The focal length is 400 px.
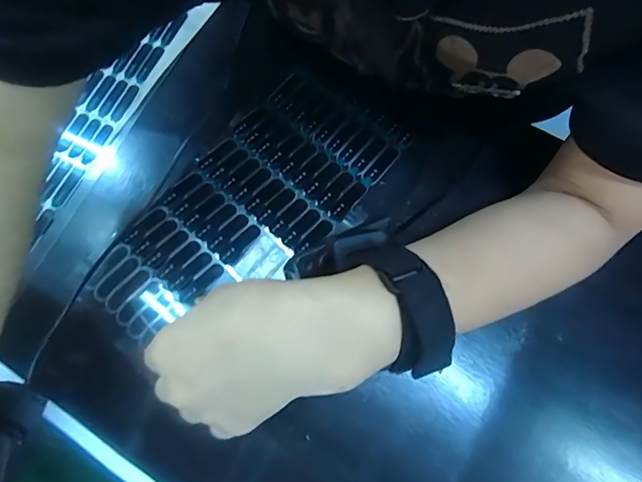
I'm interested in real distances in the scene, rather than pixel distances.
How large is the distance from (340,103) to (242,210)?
0.122m

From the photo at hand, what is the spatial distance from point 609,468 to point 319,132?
30.5 centimetres

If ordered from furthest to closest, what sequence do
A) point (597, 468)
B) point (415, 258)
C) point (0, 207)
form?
point (597, 468)
point (0, 207)
point (415, 258)

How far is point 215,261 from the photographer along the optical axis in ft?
1.017

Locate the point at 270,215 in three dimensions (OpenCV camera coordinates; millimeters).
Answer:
(-39, -21, 310)

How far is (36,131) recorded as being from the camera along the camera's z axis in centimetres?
21.7

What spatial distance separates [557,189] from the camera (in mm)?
246

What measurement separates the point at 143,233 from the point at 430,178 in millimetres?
227

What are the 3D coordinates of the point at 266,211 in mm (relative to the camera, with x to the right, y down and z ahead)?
(-42, -25, 310)

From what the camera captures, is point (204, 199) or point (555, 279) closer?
point (555, 279)

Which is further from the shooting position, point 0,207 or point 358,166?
point 358,166

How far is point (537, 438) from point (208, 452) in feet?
0.721

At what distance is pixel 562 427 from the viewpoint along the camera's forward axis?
279 mm

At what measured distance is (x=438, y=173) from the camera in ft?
1.034

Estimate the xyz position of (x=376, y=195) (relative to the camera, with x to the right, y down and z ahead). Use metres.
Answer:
(0.044, -0.037, 0.314)

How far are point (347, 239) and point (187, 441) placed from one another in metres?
0.187

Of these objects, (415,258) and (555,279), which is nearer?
(415,258)

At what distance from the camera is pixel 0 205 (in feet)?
0.715

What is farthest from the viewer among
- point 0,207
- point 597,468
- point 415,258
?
point 597,468

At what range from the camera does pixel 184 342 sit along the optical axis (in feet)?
0.629

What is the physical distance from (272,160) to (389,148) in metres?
0.095

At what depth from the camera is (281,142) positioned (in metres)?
0.323

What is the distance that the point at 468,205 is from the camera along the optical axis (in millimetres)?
302
